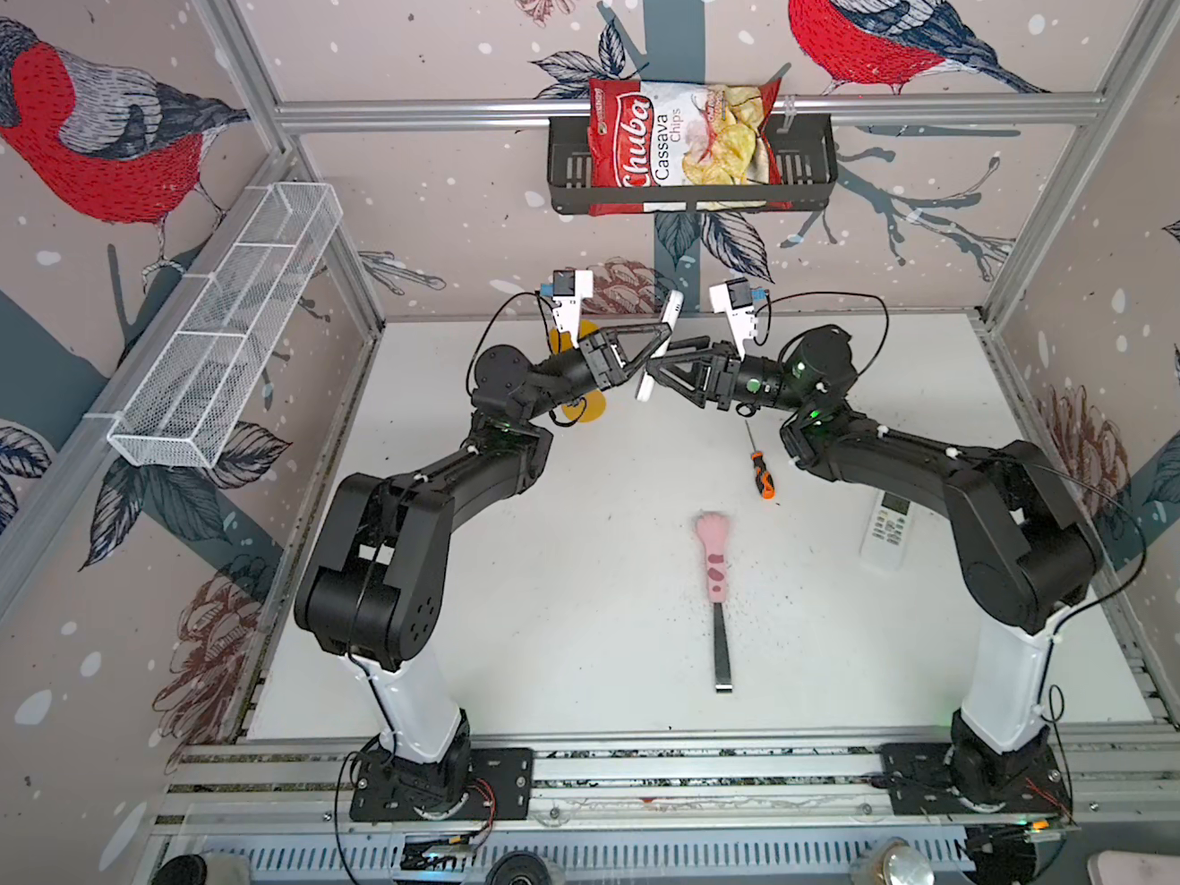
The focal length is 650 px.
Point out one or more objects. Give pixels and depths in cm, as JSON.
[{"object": "white battery cover", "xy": [694, 506], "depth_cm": 98.3}]
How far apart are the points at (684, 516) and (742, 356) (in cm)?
33.0
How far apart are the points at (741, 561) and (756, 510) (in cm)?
8.7
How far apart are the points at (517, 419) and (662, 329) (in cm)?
18.8
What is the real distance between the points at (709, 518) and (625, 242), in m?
0.511
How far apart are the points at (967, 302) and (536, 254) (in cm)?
83.7
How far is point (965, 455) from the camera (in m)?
0.574
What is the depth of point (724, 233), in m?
1.157
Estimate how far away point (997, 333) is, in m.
1.274
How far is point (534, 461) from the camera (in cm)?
72.3
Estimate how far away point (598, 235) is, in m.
1.153
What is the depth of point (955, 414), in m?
1.088
